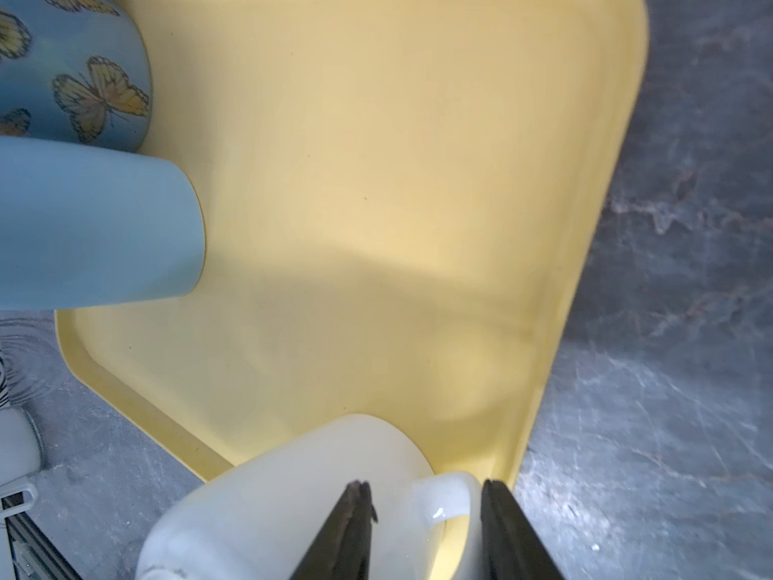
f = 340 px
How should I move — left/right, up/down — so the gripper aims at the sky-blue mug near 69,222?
16.2cm to the left, then 4.8cm up
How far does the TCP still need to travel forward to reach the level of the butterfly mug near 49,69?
13.8cm
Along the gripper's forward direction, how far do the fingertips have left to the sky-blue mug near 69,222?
9.6cm
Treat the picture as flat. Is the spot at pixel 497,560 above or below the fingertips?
below
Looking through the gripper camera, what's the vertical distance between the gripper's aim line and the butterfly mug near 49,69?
10.9cm up
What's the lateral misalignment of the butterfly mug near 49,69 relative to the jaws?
18.2cm to the left
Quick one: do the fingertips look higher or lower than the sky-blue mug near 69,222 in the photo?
lower
